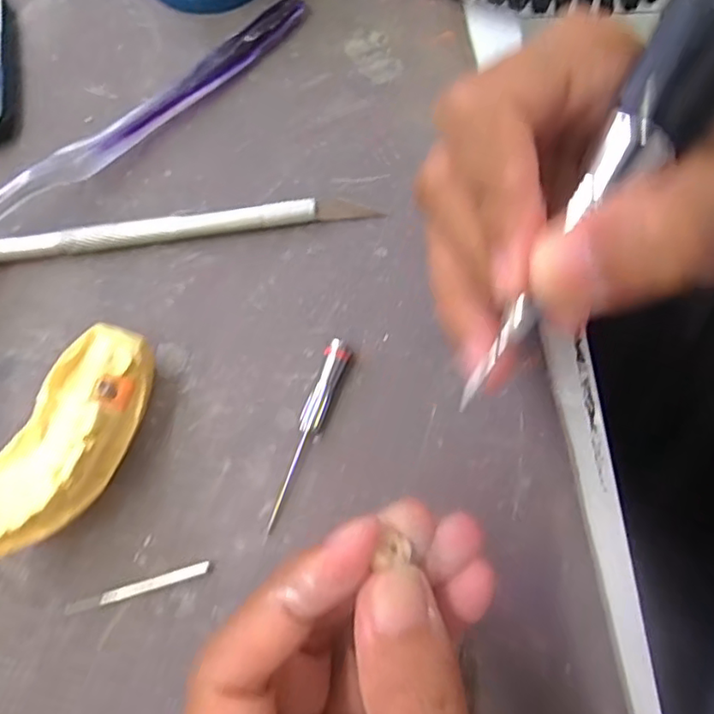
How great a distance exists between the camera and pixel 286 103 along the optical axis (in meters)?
0.23

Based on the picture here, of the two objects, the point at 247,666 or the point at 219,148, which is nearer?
the point at 247,666

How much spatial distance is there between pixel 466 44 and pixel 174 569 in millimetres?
217

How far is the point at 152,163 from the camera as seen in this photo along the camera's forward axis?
0.23m

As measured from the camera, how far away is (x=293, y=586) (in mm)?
140

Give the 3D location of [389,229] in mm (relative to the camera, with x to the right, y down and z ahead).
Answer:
(12, -47, 217)

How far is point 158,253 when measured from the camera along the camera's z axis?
0.22 metres

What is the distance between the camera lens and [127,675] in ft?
0.62

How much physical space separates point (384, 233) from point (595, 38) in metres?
0.10

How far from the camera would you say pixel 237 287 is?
21.5 centimetres

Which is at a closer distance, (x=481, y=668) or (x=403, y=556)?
(x=403, y=556)

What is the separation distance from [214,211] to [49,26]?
4.57 inches

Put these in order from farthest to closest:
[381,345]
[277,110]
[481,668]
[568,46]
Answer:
[277,110] > [381,345] > [481,668] > [568,46]

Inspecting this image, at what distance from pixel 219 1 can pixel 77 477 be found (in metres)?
0.19

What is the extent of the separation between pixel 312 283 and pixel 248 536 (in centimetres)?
8.2

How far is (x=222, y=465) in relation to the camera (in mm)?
203

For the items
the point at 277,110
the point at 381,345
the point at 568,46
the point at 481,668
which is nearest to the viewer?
the point at 568,46

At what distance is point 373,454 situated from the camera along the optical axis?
0.20 meters

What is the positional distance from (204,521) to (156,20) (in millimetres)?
197

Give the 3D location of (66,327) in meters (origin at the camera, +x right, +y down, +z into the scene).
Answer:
(-0.096, -0.012, 0.215)

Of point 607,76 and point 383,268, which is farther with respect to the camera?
point 383,268

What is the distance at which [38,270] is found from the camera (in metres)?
0.22

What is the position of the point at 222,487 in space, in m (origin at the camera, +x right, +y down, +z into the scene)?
(-0.040, 0.038, 0.201)
